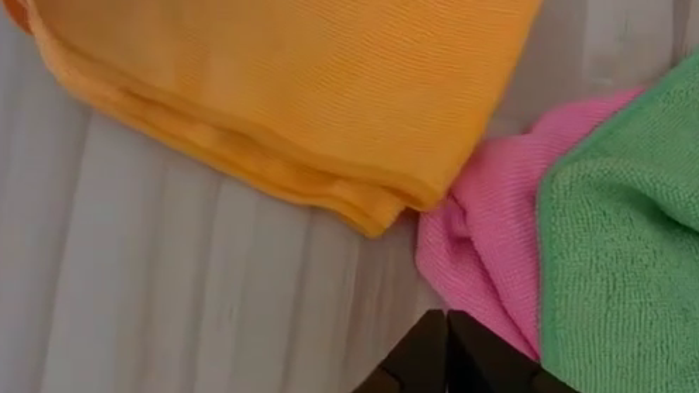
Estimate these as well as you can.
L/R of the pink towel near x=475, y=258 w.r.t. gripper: right
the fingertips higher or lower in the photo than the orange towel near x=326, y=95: lower
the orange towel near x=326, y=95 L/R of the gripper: left
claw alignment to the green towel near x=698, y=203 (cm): right 9.6, then up 1.6
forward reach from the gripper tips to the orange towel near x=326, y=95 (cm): 7.4
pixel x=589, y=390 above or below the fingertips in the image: below
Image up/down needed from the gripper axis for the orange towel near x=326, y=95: up
